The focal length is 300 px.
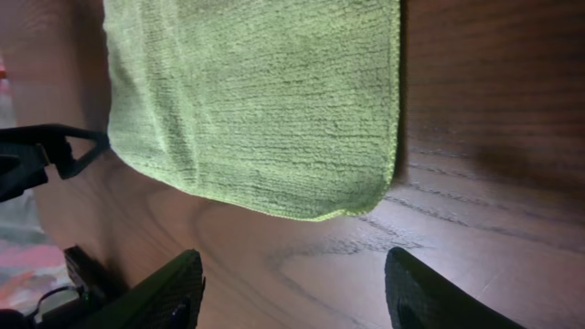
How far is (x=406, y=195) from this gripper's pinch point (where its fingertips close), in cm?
6.5

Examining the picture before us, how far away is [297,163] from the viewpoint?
16.0 cm

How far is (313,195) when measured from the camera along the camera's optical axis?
15.7cm

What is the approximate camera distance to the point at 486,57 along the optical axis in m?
0.101

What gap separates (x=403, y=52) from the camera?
11.8 cm

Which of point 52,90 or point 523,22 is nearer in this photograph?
point 523,22

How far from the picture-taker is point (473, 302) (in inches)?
2.40

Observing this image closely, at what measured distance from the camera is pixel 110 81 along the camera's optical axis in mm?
305

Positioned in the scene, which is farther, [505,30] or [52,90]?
[52,90]

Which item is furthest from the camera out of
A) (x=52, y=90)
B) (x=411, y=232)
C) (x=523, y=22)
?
(x=52, y=90)

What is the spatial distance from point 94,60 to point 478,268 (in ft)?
1.267

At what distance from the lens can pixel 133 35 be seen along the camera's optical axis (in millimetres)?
248

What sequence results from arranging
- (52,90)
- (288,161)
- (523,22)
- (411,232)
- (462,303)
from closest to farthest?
1. (462,303)
2. (523,22)
3. (411,232)
4. (288,161)
5. (52,90)

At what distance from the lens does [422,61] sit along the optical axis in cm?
11.5

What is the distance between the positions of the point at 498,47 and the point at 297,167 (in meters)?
0.099

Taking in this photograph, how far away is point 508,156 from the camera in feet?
0.337

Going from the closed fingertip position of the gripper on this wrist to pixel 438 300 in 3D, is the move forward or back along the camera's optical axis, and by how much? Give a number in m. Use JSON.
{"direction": "back", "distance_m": 0.031}

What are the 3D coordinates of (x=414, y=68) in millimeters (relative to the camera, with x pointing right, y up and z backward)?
(49, 38, -117)

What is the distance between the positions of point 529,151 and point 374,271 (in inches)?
3.35

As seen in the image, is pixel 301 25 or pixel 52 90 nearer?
pixel 301 25

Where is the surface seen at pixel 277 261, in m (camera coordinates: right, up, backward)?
(-0.008, -0.064, -0.193)

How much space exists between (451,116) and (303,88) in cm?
6.8

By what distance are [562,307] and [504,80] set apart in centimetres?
8.0

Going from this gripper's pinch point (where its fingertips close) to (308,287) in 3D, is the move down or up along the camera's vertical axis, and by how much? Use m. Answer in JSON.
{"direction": "down", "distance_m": 0.041}

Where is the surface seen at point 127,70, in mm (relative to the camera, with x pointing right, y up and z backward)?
(-149, 85, -270)

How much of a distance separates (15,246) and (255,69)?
1.258 metres

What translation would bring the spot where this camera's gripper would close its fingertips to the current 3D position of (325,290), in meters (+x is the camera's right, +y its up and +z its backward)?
(0.021, -0.039, -0.076)
